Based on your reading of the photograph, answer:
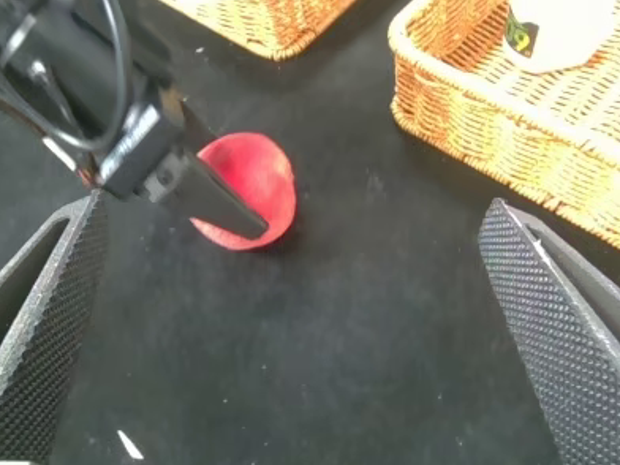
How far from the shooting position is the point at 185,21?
467 mm

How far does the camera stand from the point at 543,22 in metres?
0.328

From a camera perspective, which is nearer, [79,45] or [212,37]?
[79,45]

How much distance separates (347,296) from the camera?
1.026 feet

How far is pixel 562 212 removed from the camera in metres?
0.312

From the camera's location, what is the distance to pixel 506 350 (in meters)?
0.283

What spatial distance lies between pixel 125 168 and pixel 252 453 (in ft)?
0.544

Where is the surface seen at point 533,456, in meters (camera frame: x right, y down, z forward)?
(0.107, 0.108, 0.257)

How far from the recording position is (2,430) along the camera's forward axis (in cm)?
7.1

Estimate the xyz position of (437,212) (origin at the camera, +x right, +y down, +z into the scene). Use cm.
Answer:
(7.8, -1.2, 33.0)

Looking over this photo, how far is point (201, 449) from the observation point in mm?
281

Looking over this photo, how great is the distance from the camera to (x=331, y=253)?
12.93 inches

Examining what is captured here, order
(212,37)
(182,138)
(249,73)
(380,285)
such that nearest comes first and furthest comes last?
1. (182,138)
2. (380,285)
3. (249,73)
4. (212,37)

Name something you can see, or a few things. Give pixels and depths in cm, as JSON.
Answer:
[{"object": "peach", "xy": [258, 184], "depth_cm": 29.6}]

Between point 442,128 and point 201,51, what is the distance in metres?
0.227

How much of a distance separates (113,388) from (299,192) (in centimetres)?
17.6

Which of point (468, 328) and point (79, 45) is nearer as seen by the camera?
point (79, 45)

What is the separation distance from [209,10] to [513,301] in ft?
1.276
